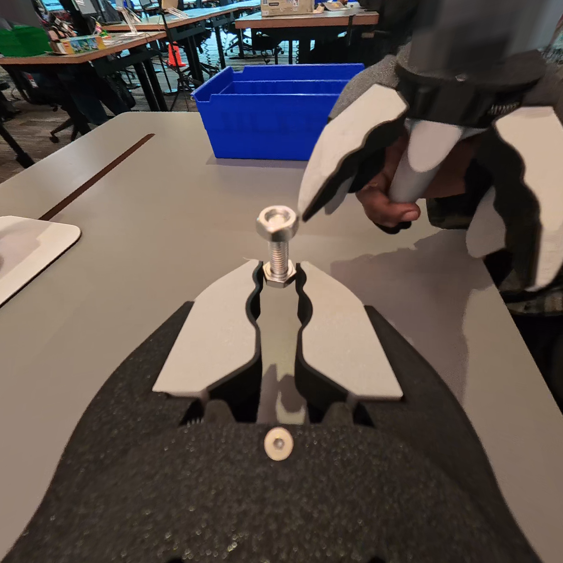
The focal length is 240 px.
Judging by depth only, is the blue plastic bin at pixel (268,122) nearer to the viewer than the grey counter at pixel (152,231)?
No
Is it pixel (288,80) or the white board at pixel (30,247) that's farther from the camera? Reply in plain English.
Given pixel (288,80) and the white board at pixel (30,247), the farther one from the lens is pixel (288,80).
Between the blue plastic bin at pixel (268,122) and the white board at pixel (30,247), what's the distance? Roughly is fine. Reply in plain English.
The white board at pixel (30,247) lies at a distance from the blue plastic bin at pixel (268,122) of about 38 cm.
